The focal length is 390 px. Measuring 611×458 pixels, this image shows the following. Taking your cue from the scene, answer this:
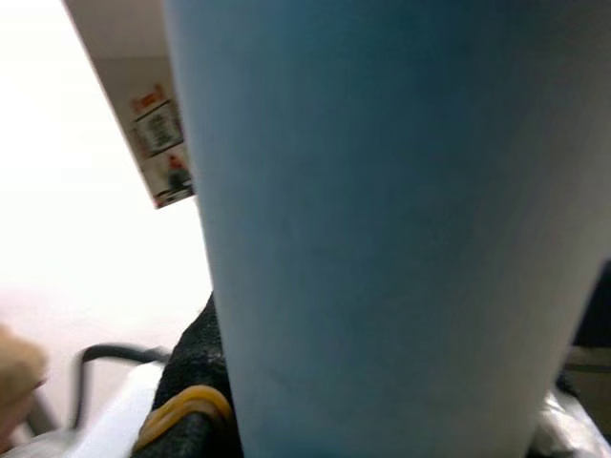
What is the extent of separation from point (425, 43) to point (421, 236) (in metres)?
0.020

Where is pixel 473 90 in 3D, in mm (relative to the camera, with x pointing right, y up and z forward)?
(16, 13, 38)

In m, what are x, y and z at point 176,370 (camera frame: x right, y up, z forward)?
(-0.023, -0.025, 0.065)

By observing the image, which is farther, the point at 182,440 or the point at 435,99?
the point at 182,440

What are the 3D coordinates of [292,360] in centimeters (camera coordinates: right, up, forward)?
(-0.2, -1.9, 5.4)

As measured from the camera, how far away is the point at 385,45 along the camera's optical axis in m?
0.037

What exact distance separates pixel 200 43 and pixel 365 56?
2.0 centimetres

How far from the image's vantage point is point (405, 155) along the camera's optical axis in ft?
0.132

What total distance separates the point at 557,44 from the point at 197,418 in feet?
0.224

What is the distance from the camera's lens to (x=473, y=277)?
0.045 meters

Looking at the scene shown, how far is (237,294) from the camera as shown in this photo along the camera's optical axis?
0.185ft

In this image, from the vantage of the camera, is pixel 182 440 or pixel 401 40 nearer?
pixel 401 40

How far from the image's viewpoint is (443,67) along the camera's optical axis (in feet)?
0.122

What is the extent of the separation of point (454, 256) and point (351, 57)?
24 millimetres

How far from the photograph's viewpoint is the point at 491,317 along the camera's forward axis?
4.8 centimetres

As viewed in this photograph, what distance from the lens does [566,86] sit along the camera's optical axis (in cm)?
3.9

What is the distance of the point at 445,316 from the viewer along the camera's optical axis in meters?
0.047

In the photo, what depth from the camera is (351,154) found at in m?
0.041
